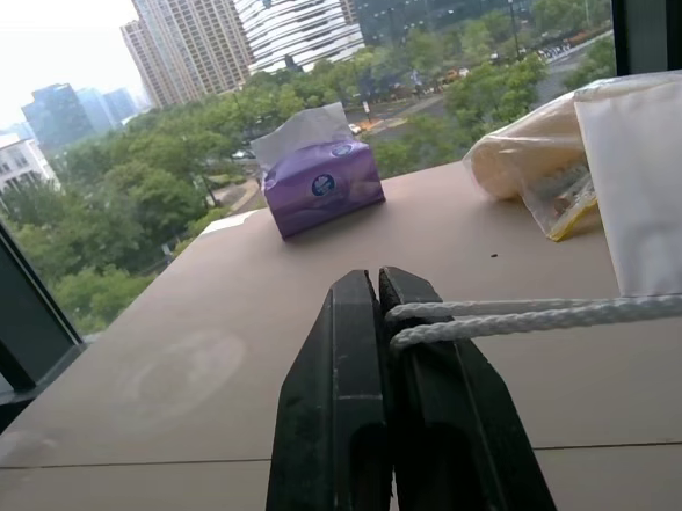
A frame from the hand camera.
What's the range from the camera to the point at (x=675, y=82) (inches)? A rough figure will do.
14
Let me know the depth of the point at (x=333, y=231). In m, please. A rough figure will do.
0.57
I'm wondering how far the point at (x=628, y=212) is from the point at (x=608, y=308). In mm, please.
241
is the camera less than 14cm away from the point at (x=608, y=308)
Yes.
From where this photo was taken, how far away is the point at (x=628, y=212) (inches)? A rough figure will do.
11
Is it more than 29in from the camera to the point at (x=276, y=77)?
Yes.
